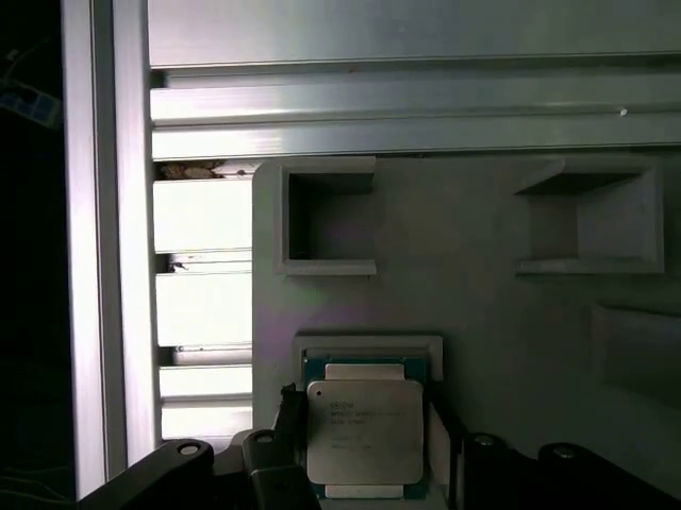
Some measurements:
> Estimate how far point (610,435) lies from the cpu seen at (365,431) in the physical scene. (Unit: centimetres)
10.8
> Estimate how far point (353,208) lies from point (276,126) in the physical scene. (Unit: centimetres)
5.0
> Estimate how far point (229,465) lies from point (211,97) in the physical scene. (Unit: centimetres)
14.8
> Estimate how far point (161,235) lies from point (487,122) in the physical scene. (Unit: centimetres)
14.9
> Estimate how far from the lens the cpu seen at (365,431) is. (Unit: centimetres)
15.1
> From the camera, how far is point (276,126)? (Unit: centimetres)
18.2
